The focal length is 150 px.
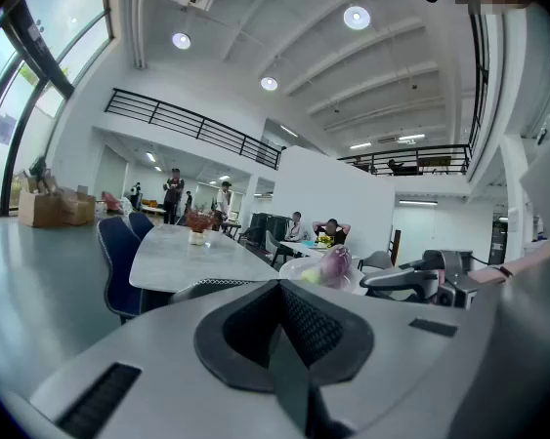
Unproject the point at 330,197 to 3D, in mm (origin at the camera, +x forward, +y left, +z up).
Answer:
(3326, -1311, 509)

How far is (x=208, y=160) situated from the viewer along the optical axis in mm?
4299

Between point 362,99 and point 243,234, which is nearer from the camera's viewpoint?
point 243,234

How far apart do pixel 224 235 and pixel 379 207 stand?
2.729m

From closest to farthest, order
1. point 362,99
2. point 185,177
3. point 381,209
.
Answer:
1. point 381,209
2. point 362,99
3. point 185,177

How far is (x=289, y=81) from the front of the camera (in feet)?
14.355

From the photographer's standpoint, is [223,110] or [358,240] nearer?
[358,240]

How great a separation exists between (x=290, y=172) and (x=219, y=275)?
4459 millimetres

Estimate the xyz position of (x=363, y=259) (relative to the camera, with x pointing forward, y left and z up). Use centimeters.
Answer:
(207.9, -137.7, -64.8)

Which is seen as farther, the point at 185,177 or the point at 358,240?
the point at 185,177

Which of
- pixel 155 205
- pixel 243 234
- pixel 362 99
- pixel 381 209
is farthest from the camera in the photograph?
pixel 155 205

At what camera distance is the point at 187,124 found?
3.494m

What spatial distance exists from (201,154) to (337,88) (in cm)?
555.6

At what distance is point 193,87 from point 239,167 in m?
3.124

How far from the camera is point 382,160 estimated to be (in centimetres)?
445.4

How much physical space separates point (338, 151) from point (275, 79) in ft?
17.701

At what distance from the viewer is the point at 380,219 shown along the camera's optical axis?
2.439 m

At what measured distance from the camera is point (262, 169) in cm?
491.2

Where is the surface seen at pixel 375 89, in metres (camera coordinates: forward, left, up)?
(3.601, -3.721, 4.720)

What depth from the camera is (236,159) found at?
4373mm

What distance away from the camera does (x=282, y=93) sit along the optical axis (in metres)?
4.949

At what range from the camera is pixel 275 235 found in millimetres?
3733

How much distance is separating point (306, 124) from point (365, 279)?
7.283 meters
